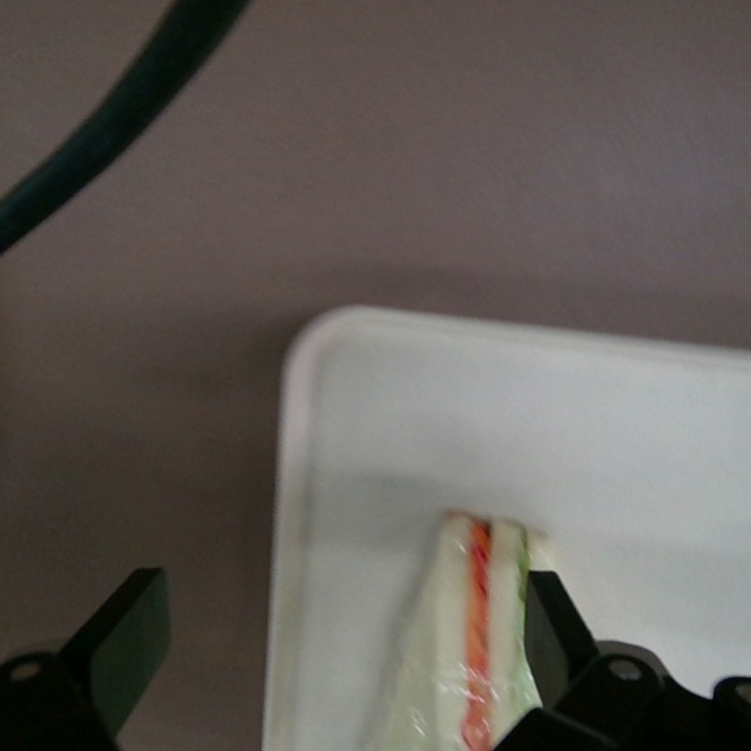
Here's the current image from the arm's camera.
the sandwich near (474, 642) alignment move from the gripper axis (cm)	5 to the right, 8 down
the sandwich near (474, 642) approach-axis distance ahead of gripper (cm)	9
